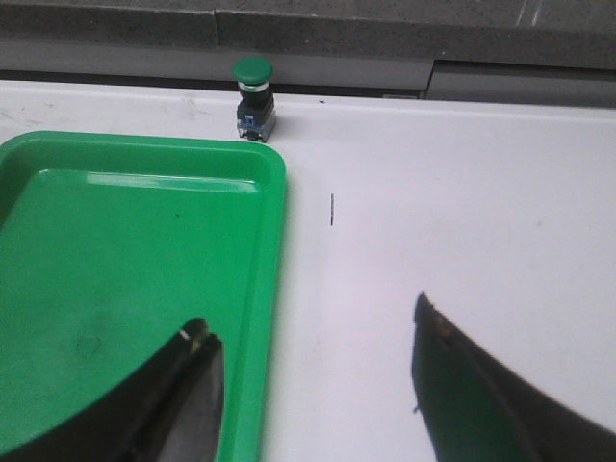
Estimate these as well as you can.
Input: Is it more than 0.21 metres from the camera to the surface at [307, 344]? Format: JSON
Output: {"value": true}
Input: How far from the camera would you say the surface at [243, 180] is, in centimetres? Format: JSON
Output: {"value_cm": 44.5}
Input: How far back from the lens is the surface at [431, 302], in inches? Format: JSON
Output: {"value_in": 14.8}
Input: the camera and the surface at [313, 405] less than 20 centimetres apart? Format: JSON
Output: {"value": false}
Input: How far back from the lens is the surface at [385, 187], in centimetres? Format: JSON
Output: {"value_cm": 45.2}
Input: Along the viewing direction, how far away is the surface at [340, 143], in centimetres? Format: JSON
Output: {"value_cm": 48.9}
